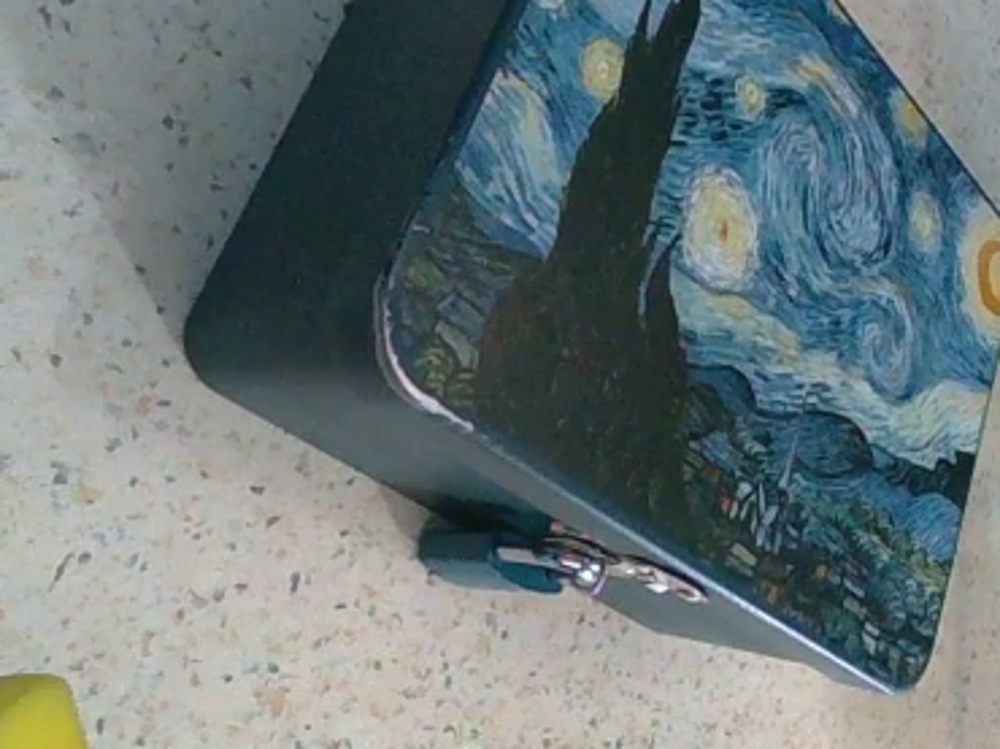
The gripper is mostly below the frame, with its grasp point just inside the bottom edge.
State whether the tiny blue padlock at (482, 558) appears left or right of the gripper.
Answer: Left.
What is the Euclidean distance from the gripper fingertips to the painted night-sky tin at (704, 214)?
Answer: About 12.4 cm straight-line.
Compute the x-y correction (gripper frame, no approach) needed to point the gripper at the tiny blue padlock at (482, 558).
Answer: Go 1.3 cm left and 7.1 cm down.
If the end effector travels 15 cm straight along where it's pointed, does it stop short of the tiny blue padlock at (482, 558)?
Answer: No
